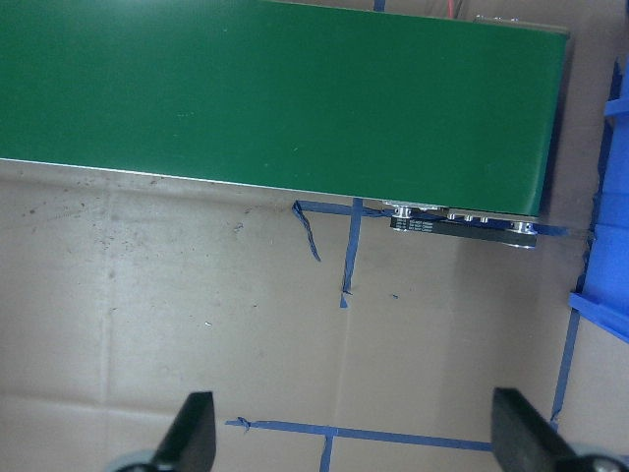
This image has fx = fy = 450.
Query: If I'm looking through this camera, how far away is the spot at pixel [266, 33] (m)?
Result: Depth: 0.374 meters.
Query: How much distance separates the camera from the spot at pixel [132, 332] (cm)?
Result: About 48.2 centimeters.
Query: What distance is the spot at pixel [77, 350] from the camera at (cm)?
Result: Estimated at 48.6 centimeters.
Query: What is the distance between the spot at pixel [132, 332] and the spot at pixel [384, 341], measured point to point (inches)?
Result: Looks like 10.5 inches.
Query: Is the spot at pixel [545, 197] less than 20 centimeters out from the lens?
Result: no
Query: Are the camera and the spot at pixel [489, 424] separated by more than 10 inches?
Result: yes
